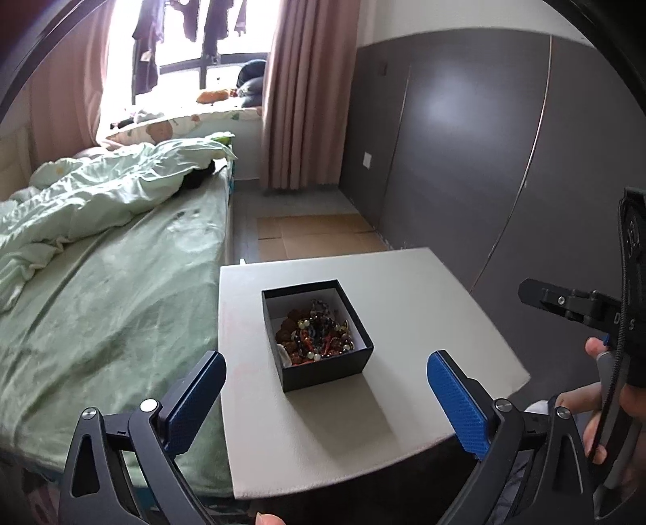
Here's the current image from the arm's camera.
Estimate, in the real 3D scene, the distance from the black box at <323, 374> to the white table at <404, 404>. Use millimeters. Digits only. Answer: 107
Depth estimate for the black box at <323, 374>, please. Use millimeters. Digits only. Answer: 259
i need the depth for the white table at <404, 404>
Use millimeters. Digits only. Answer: 261
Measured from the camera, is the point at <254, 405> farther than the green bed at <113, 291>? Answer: No.
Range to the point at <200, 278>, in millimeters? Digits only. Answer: 393
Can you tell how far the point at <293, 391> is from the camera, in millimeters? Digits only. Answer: 266
